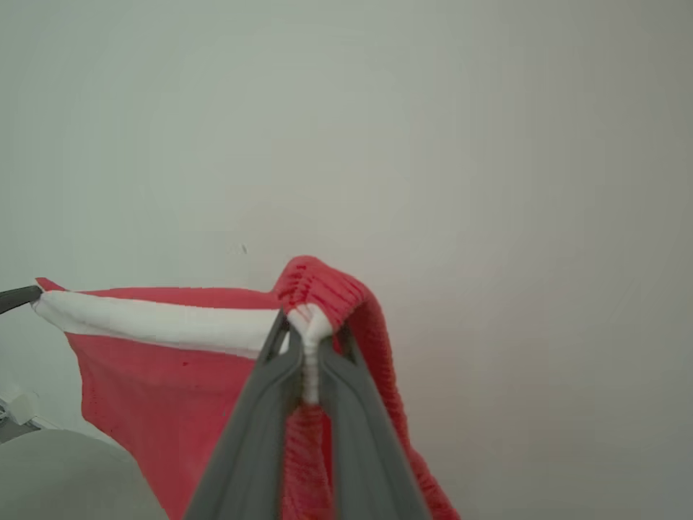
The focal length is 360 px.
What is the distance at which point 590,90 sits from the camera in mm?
205

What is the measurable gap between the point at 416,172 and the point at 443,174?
0.063 ft

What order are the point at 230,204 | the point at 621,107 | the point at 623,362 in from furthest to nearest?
the point at 230,204 → the point at 623,362 → the point at 621,107

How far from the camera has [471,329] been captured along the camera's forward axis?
286 millimetres

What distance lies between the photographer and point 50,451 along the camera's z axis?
46.3cm

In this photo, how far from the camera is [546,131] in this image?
221 mm

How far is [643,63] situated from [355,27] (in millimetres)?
169

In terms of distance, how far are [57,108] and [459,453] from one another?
2.022 feet

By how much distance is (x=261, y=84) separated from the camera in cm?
29.0

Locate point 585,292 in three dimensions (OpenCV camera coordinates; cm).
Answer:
(15.4, 2.1, 24.2)

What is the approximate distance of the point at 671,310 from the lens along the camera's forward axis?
225mm

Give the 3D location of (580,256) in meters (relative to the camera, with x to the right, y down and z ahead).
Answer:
(0.148, -0.002, 0.236)

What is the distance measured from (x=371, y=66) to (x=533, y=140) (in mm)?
118

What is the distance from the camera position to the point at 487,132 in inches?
9.23

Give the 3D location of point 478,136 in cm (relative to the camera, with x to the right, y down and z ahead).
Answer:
(8.5, -8.0, 23.8)

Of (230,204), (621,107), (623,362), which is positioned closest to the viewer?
(621,107)

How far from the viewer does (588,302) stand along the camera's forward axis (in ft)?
0.798

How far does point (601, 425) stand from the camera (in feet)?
0.880

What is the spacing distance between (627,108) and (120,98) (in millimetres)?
445

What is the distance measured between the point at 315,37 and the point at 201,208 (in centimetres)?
20.6

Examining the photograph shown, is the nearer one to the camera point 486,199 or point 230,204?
point 486,199

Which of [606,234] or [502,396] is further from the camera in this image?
[502,396]
